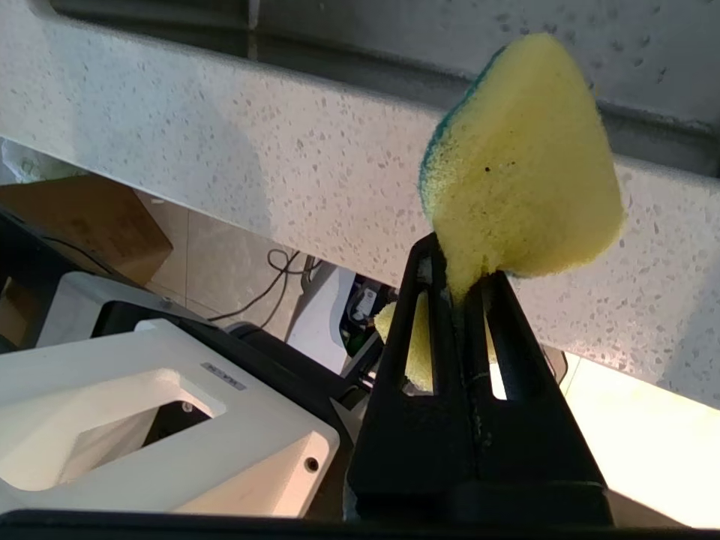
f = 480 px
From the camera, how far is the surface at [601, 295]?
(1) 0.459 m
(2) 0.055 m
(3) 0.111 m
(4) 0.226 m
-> (4)
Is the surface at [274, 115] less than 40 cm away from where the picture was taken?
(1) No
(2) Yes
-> (2)
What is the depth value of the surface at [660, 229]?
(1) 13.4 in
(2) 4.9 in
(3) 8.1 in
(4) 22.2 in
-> (3)
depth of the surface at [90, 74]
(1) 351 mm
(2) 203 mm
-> (1)
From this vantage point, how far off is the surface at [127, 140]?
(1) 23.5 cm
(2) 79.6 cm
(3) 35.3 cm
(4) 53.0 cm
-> (3)
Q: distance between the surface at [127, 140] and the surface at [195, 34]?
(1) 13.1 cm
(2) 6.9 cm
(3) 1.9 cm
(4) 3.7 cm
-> (1)
